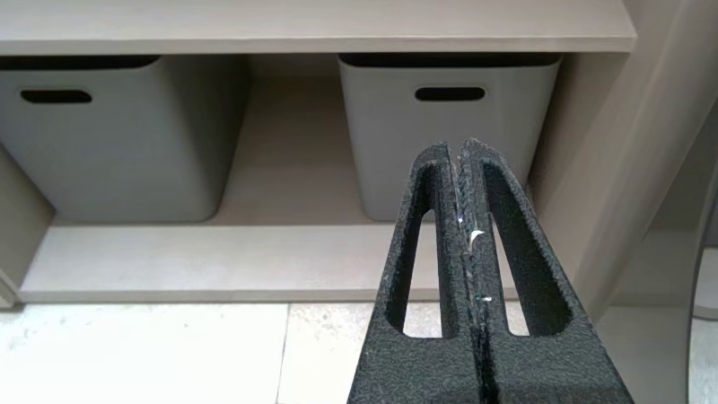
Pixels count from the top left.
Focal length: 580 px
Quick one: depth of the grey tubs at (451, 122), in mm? Roughly 676 millimetres from the viewpoint.
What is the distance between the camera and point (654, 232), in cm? About 45.0 centimetres from the camera.
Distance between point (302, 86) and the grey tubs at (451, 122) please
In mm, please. They're about 436 millimetres apart.
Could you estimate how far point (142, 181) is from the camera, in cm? 79.0 centimetres from the camera.
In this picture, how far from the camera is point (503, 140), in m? 0.698 metres from the camera.
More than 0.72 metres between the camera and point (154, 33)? No
